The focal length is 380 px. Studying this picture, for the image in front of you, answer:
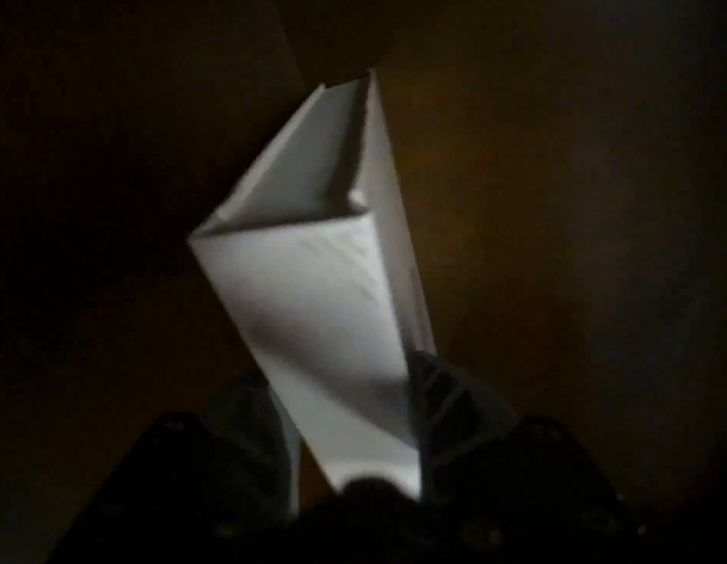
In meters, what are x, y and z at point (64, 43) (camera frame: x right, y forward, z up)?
(-0.077, 0.077, 0.060)

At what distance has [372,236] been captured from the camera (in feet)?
0.254

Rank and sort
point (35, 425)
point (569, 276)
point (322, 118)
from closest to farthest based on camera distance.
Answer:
point (35, 425) → point (322, 118) → point (569, 276)

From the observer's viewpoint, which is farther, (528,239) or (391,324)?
(528,239)

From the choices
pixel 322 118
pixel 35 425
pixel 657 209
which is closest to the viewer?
pixel 35 425

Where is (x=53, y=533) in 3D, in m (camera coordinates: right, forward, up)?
(-0.074, 0.072, -0.061)

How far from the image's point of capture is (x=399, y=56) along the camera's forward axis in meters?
0.171

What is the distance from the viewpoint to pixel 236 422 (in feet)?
0.303

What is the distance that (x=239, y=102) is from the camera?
14.3 cm

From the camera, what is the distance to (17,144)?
2.73 inches

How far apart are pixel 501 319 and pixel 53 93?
0.876 feet

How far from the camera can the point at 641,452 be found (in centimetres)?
32.8

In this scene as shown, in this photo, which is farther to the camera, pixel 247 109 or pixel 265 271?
pixel 247 109

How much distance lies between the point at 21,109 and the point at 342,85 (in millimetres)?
143

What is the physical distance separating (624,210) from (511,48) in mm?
106

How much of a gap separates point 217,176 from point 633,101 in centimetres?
18.7

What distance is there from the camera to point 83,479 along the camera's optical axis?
8.2cm

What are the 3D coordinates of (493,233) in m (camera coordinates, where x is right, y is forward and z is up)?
(0.079, 0.221, 0.028)

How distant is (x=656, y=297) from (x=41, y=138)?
300 millimetres

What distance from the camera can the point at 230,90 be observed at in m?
0.137

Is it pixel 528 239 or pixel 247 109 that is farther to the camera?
pixel 528 239

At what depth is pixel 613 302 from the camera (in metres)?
0.229

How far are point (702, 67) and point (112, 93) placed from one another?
232mm
